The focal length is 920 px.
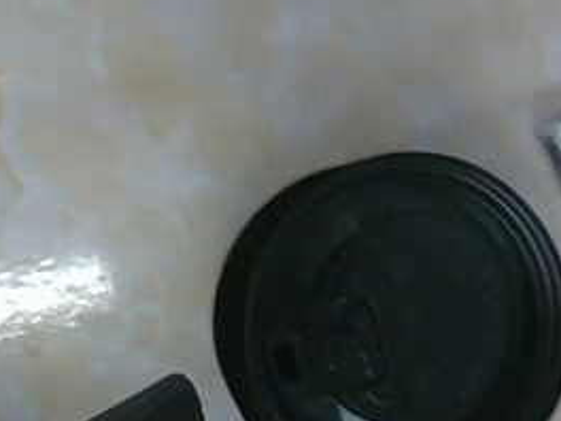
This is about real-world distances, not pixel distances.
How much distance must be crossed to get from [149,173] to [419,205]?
8.7cm

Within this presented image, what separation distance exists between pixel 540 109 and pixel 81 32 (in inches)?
5.61

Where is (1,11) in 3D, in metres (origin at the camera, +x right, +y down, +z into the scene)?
(-0.076, -0.055, 0.282)

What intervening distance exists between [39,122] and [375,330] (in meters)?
0.116

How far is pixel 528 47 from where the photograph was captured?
11.60 inches

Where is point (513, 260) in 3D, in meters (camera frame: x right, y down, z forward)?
(0.066, 0.014, 0.253)

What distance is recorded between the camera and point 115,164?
287 mm

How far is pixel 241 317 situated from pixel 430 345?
2.04 inches

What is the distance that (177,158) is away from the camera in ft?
0.947

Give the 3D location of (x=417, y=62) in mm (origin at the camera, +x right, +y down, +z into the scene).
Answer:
(44, -47, 292)

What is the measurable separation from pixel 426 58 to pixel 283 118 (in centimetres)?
4.9

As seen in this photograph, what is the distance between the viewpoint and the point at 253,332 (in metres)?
0.243

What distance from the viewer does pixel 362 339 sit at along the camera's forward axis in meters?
0.246

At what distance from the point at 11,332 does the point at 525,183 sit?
16.5cm

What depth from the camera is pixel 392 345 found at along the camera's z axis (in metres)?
0.247

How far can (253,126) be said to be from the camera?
29.0 centimetres

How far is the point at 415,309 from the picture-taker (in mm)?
247

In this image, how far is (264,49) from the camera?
28.8 cm
